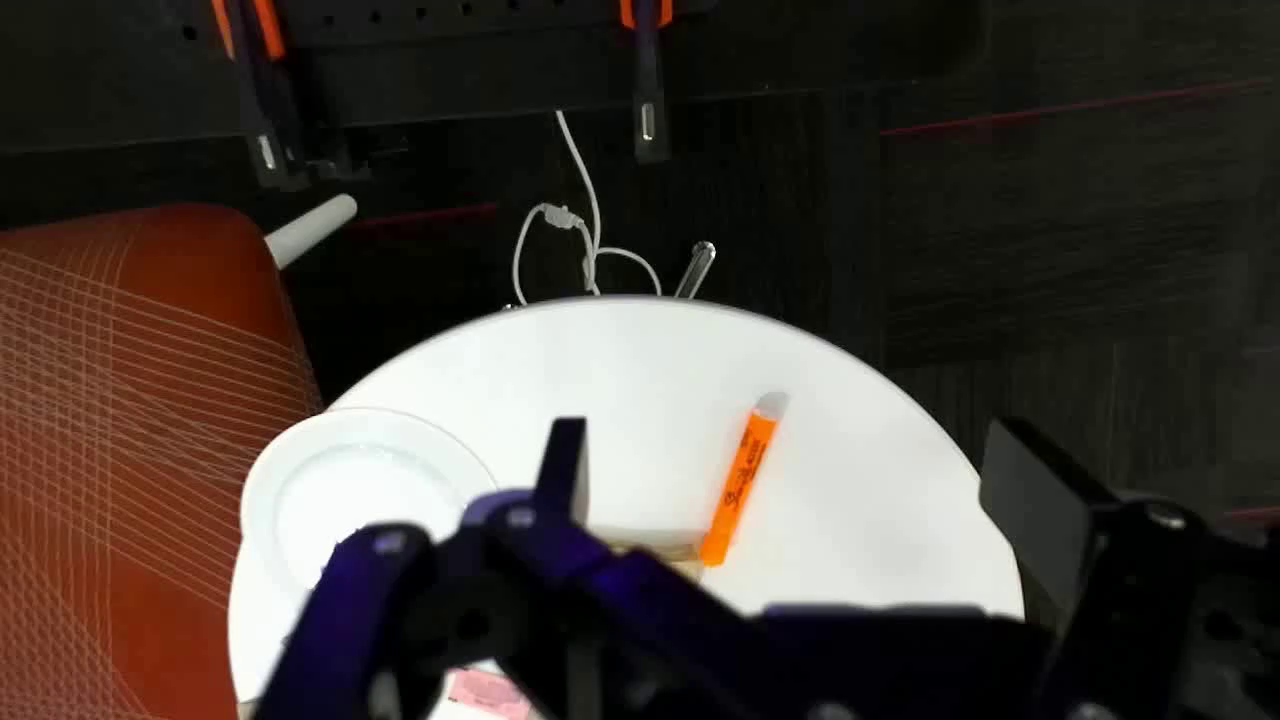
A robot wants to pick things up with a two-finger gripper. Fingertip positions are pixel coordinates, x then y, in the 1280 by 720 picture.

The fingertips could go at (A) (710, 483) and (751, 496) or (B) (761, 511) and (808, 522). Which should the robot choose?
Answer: A

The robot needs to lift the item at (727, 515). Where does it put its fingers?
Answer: [[705, 481], [757, 497]]

